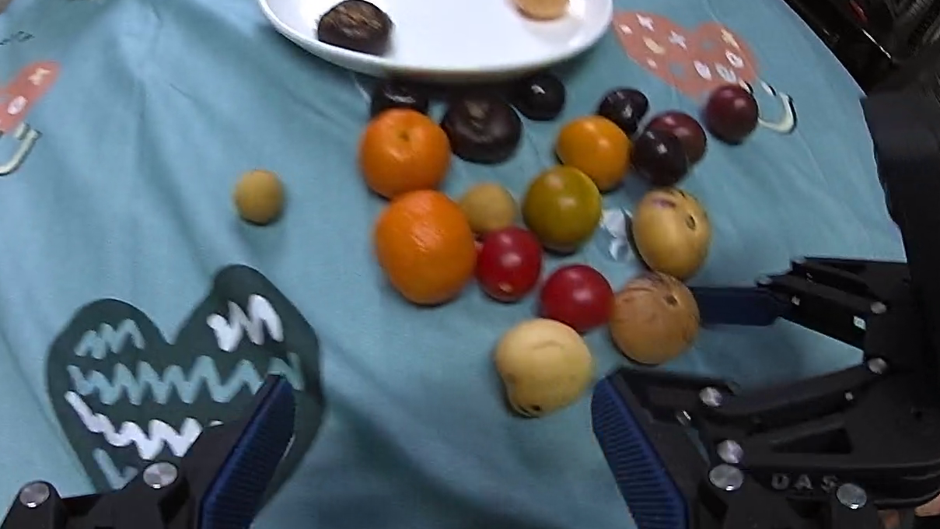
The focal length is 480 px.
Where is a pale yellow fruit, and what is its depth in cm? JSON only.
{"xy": [543, 367], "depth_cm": 17.0}
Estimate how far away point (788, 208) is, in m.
0.264
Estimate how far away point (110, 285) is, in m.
0.197
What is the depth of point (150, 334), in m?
0.188
